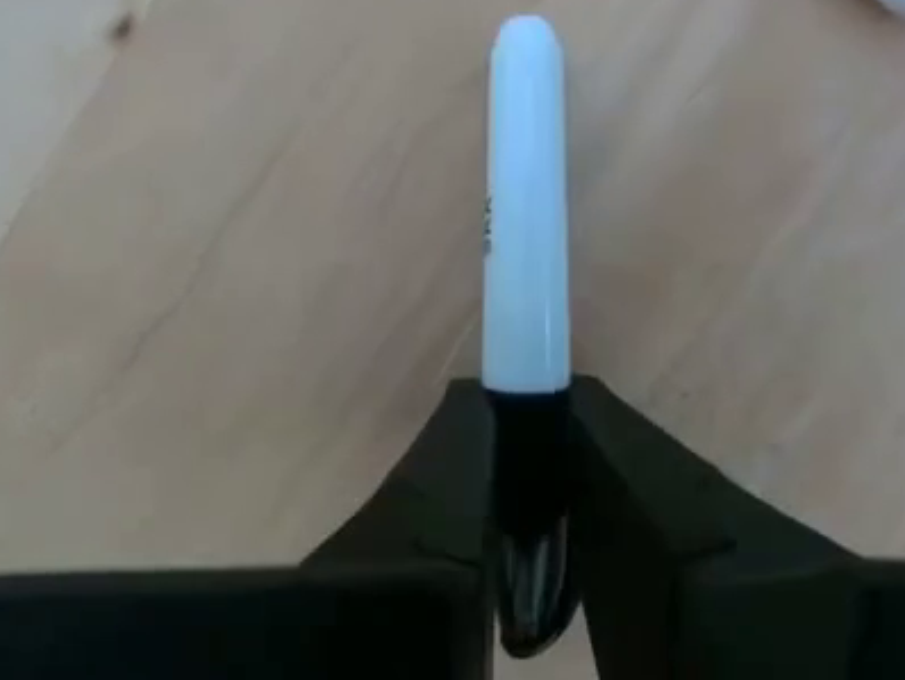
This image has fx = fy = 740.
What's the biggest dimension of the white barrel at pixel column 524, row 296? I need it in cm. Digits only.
4.5
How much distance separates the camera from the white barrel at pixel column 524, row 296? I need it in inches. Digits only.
3.4
